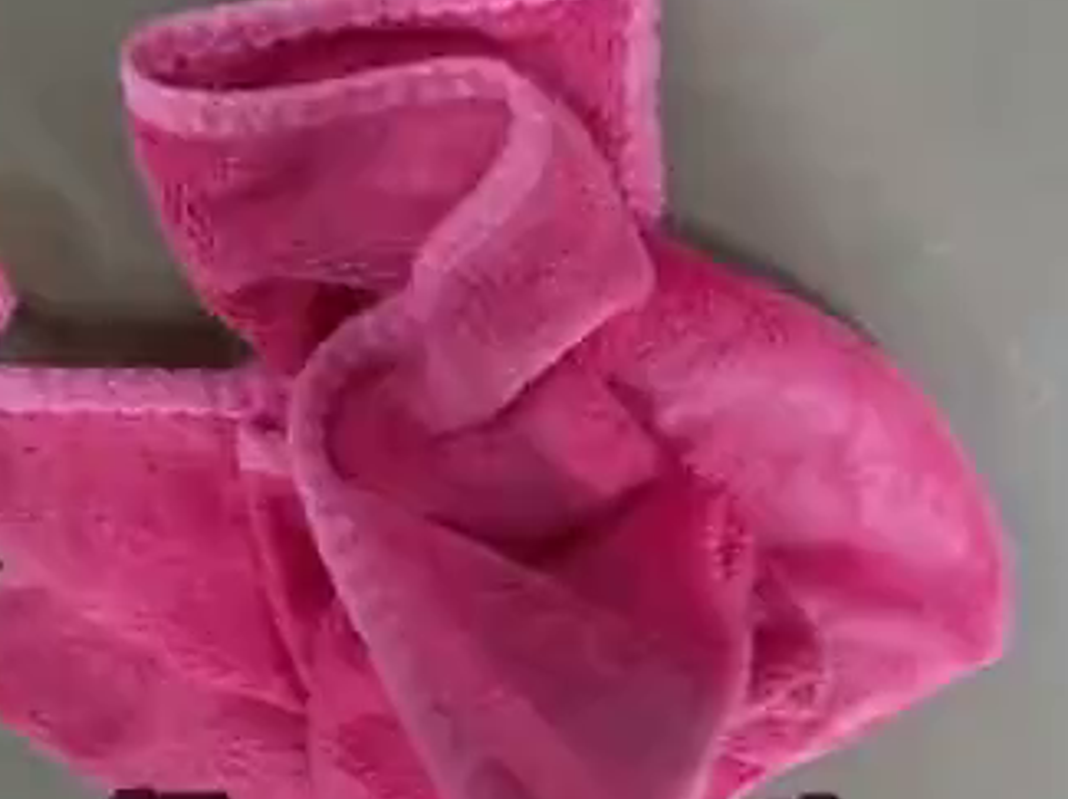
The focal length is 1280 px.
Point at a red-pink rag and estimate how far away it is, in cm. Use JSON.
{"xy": [560, 534], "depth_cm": 17.4}
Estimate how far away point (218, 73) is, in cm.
15.4
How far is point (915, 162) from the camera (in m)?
0.176
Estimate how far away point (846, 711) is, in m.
0.207
